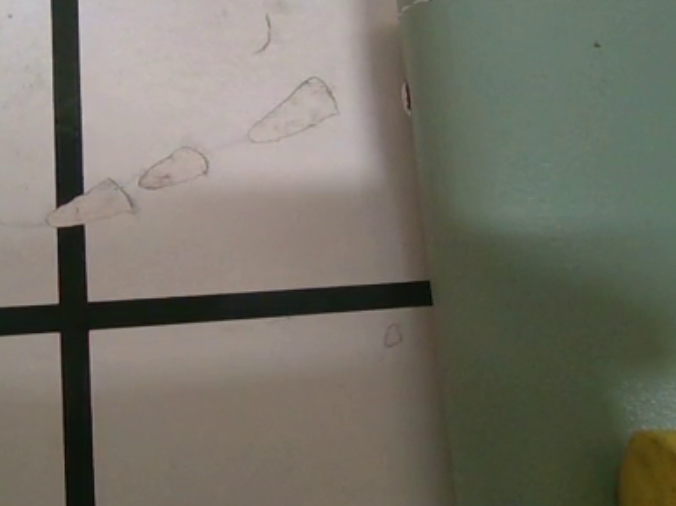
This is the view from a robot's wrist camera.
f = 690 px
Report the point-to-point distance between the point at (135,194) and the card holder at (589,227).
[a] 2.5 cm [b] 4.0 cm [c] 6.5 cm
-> [c] 6.5 cm
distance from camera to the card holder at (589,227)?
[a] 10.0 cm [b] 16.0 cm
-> [a] 10.0 cm
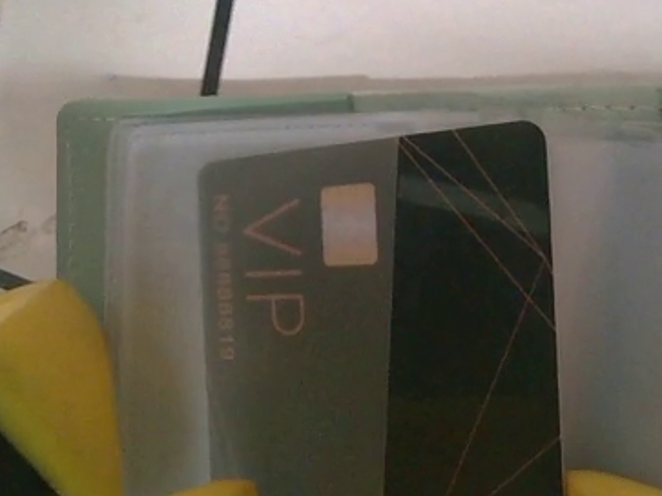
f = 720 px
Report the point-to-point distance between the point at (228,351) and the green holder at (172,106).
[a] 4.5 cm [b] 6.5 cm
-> [a] 4.5 cm
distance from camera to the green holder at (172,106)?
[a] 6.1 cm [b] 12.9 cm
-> [b] 12.9 cm
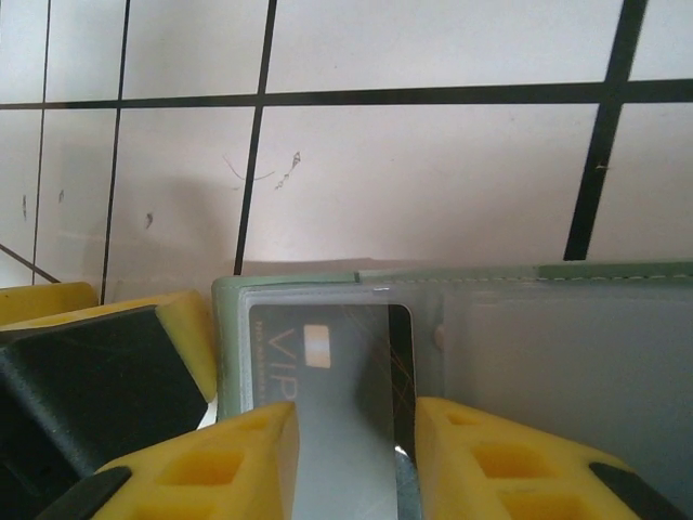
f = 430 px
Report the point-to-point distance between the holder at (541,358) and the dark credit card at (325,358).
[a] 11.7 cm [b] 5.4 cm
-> [b] 5.4 cm
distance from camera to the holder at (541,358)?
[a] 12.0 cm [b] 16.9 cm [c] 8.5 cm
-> [c] 8.5 cm
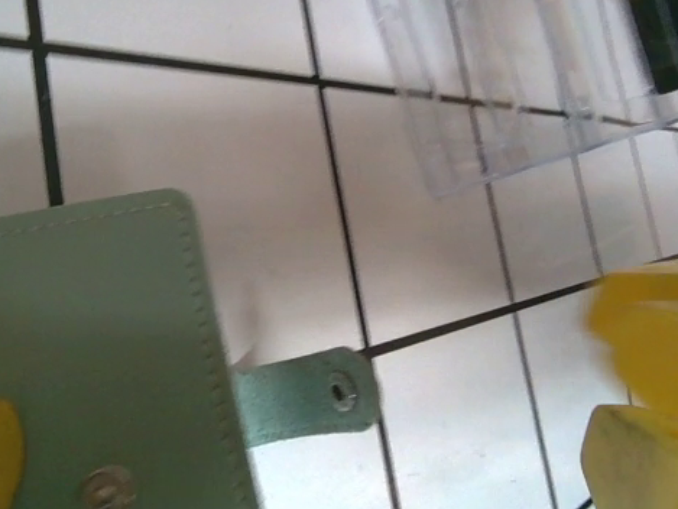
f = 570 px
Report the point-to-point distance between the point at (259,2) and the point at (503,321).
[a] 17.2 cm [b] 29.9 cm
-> [a] 17.2 cm
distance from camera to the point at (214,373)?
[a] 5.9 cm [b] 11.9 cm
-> [b] 11.9 cm
